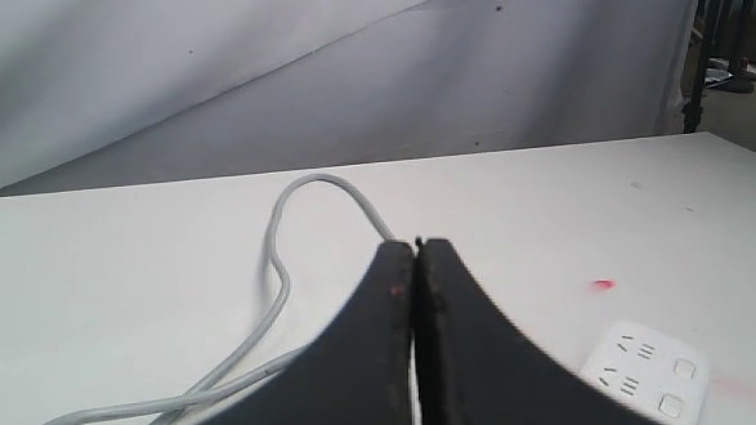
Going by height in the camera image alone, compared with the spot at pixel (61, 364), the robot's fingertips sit higher.
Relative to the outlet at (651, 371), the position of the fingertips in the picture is higher.
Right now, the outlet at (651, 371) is 353 mm from the gripper tips.
